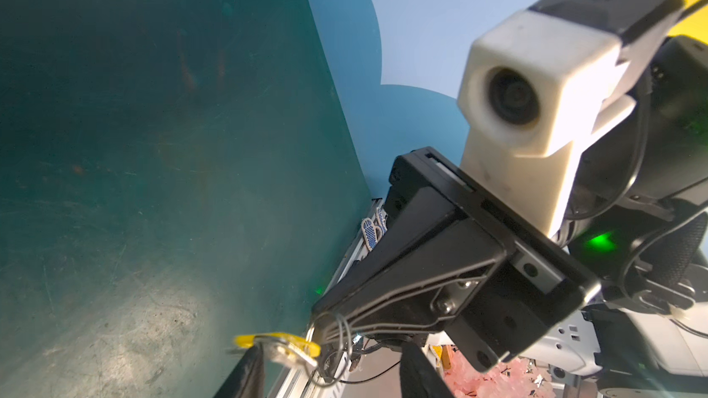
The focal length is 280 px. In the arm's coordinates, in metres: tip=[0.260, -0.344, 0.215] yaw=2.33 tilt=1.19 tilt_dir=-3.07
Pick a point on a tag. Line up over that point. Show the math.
Tag: at (276, 345)
Going straight down, the gripper lands at: (79, 334)
Offset right in the picture ~ 0.005 m
Offset up in the picture ~ 0.002 m
Picture right, in the arm's axes = (cos(yaw), sin(yaw)) = (cos(2.33), sin(2.33)) = (-0.688, 0.725)
Picture up, in the arm's axes = (-sin(yaw), cos(yaw)) = (-0.725, -0.688)
Move = offset right * picture right + offset up * picture up = 0.005 * (-0.688, 0.725) + 0.002 * (-0.725, -0.688) = (-0.005, 0.002) m
New position = tip + move = (0.260, -0.344) + (-0.005, 0.002) = (0.255, -0.342) m
Length of the move = sqrt((-0.005)**2 + 0.002**2) = 0.005 m
Lined up before moving (within 0.02 m)? 0.005 < 0.02, so yes
